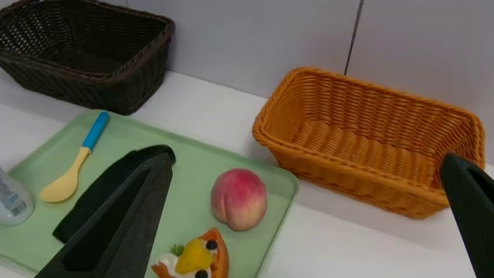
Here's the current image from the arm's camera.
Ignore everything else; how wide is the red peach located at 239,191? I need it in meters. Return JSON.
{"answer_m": 0.067}

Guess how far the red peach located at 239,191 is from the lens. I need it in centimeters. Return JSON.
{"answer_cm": 40.5}

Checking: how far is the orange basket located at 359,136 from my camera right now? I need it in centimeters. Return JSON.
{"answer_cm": 57.3}

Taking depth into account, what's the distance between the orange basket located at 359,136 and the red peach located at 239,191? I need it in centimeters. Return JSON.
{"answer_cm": 26.0}

